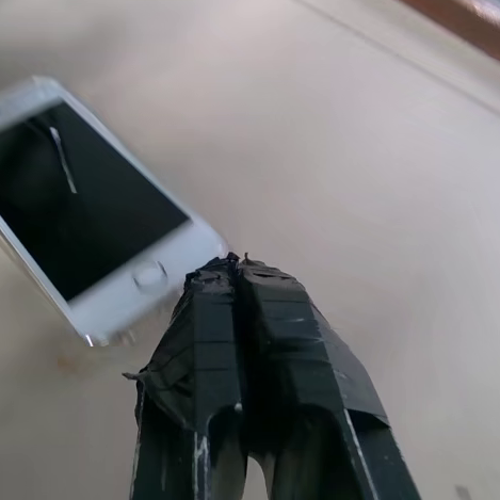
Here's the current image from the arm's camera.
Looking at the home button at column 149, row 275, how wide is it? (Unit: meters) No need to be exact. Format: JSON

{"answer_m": 0.01}

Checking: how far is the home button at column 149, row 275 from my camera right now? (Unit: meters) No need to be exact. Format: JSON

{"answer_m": 0.13}

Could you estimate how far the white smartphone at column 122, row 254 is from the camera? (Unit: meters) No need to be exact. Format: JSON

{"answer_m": 0.13}

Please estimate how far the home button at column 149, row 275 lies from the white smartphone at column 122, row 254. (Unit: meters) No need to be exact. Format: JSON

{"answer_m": 0.01}

